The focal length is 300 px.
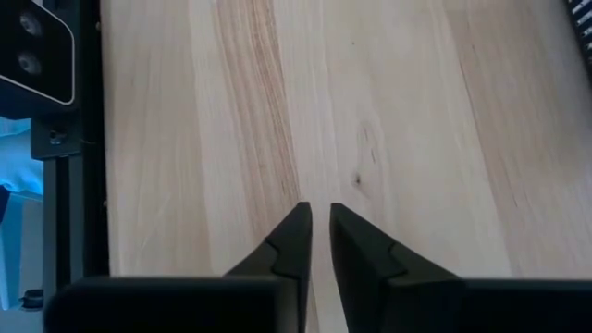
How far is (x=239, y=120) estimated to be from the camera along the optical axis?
149mm

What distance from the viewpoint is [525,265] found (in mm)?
137

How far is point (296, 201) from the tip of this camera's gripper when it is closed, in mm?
35

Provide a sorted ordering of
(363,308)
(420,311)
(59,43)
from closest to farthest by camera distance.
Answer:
(420,311)
(363,308)
(59,43)

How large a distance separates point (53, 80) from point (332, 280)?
152 mm

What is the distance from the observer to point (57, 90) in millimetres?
131

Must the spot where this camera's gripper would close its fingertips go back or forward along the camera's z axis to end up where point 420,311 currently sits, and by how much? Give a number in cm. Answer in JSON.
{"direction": "back", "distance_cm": 6.1}

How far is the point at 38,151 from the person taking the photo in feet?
0.453

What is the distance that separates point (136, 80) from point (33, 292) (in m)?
0.108

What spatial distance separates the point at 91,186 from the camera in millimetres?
141

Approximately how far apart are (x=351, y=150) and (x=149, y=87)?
10.7cm

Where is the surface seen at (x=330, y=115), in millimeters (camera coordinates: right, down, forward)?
(18, -25, 150)

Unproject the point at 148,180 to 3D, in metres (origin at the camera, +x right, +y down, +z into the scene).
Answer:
(-0.071, 0.008, 0.145)

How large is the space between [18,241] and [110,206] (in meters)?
0.043

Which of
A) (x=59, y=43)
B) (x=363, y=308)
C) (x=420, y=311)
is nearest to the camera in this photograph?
(x=420, y=311)

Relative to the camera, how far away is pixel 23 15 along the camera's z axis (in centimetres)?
12.1

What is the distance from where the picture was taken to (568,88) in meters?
0.151

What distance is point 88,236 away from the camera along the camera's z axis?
13.6 centimetres

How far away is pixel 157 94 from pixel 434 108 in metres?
0.140

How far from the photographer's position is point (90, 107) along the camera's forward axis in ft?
0.479

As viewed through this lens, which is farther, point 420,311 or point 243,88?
point 243,88

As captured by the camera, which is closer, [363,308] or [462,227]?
[363,308]

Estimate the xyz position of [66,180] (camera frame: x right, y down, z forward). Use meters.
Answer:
(-0.107, 0.007, 0.139)

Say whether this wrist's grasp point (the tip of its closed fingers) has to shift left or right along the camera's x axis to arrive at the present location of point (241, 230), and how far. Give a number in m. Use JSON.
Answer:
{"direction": "left", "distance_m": 0.035}

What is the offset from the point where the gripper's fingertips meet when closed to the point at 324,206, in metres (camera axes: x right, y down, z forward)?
(0.004, 0.001, 0.033)

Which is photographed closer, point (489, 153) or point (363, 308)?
point (363, 308)

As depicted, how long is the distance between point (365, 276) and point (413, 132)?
0.098 m
